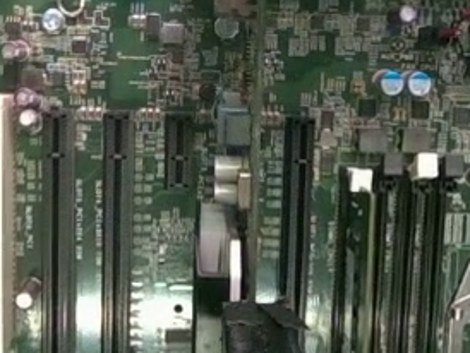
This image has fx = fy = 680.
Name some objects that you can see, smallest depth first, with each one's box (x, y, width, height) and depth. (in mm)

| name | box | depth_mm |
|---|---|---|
| blue capacitor | [407, 70, 27, 28] | 228 |
| black memory slot | [165, 113, 29, 75] | 229 |
| black memory slot | [278, 117, 38, 200] | 230 |

